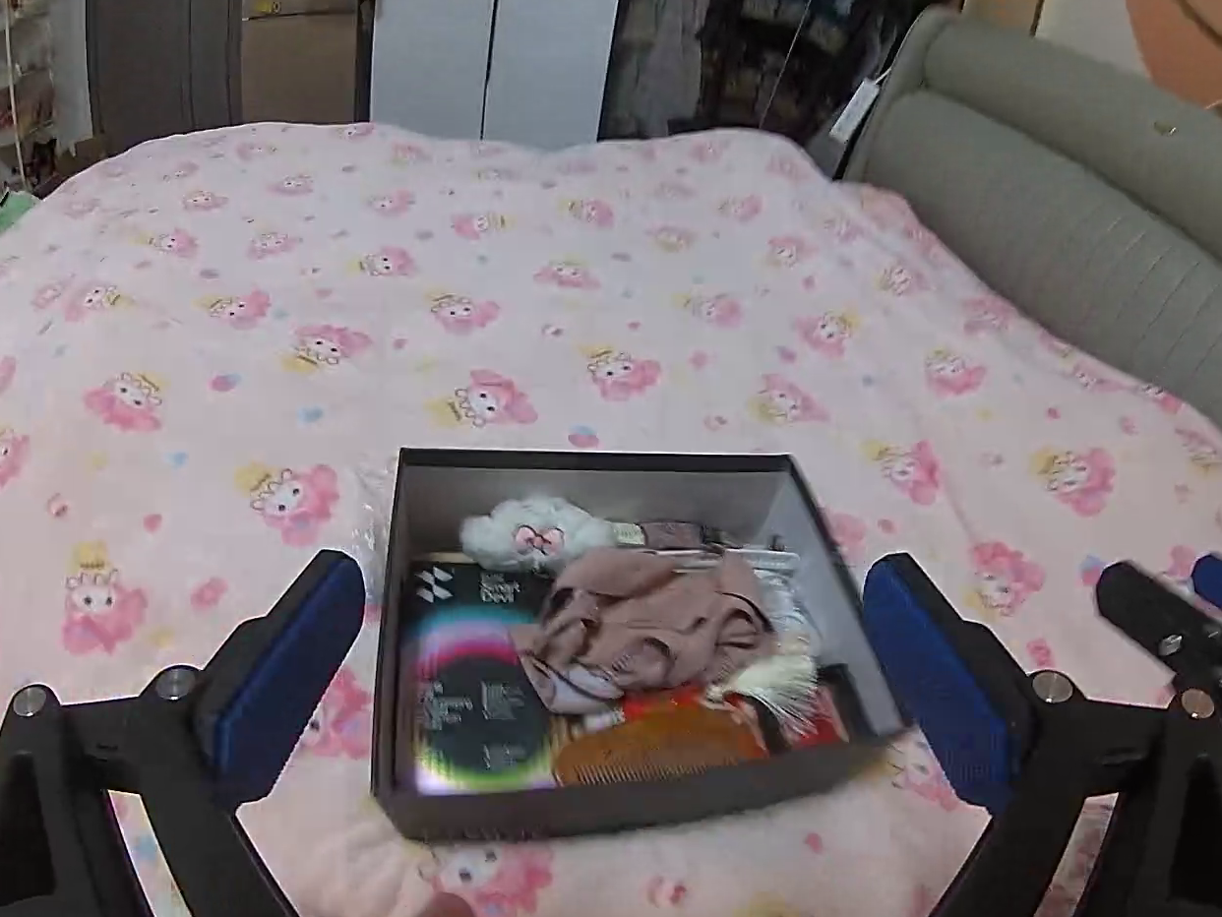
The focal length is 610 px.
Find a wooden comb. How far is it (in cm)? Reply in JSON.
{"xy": [663, 743], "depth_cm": 31.7}
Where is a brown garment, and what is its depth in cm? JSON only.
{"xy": [625, 624], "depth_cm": 36.8}
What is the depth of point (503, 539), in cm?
39.3
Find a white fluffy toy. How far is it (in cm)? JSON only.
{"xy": [538, 534], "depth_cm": 40.0}
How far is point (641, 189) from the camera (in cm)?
110.1
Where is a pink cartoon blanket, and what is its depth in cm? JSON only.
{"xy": [106, 441], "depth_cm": 41.0}
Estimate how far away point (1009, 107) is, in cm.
94.3
